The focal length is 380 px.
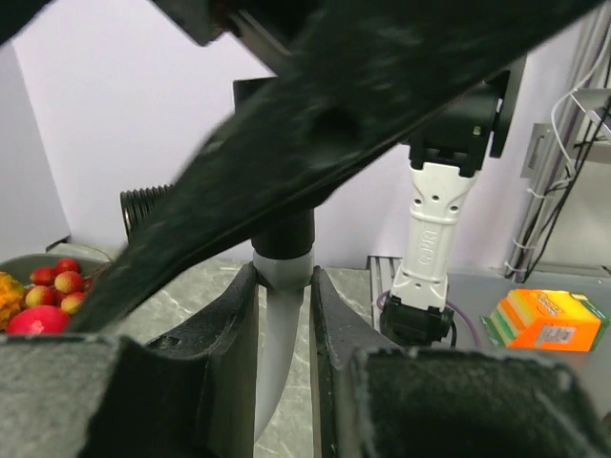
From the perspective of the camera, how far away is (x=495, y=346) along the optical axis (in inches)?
23.37

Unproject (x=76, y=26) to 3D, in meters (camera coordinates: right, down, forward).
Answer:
(-0.417, -0.376, 0.677)

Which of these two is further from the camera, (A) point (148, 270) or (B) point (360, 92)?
(A) point (148, 270)

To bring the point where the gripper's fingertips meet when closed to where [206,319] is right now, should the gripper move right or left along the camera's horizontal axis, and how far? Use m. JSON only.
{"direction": "left", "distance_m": 0.017}

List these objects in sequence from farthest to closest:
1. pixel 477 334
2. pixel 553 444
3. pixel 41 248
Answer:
pixel 41 248
pixel 477 334
pixel 553 444

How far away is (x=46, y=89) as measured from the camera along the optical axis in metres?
0.739

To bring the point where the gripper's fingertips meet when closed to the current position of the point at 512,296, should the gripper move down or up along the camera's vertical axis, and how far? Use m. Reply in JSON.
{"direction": "down", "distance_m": 0.090}

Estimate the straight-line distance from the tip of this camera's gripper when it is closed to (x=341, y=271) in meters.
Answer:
0.642

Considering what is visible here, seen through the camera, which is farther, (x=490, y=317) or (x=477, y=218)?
(x=477, y=218)

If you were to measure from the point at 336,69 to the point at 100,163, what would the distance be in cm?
88.6

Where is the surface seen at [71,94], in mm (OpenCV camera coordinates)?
(-466, -273, 739)

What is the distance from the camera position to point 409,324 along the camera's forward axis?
477 mm

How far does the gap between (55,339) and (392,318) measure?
48.0 cm

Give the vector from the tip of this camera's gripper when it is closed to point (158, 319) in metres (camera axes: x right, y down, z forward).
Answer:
(-0.245, 0.134, 0.493)

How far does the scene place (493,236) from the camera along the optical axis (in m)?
0.782

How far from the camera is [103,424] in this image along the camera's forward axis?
30mm

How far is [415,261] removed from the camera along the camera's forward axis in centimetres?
42.6

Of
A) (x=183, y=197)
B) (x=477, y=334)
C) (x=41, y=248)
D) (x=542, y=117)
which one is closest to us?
(x=183, y=197)

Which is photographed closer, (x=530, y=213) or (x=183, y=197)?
(x=183, y=197)

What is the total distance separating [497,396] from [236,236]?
0.049 metres

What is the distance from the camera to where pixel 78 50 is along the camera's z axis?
0.697m

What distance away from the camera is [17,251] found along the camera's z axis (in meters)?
0.769

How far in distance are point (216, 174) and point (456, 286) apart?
75.8 centimetres

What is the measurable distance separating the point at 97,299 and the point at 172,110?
0.734 meters

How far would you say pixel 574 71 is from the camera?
0.607 metres

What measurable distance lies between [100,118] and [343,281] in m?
0.593

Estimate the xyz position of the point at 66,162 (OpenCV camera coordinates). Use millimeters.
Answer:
(-521, -151, 810)
